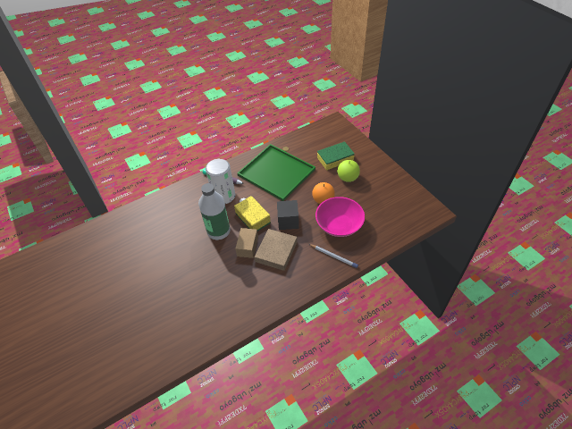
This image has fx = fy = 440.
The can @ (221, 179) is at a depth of 1.18 metres.
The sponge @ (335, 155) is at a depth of 1.32 metres.
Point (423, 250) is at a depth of 1.74 metres.
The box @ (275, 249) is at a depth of 1.12 metres.
